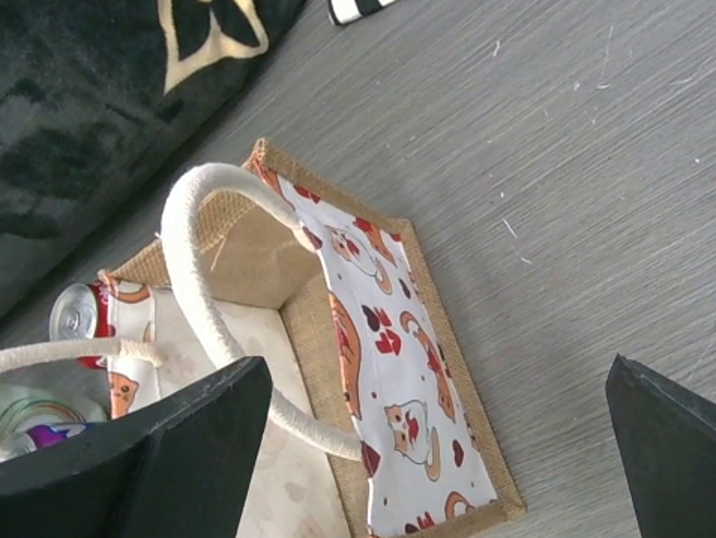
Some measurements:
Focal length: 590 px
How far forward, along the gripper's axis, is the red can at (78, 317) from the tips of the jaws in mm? 174 mm
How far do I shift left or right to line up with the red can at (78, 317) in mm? left: 257 mm
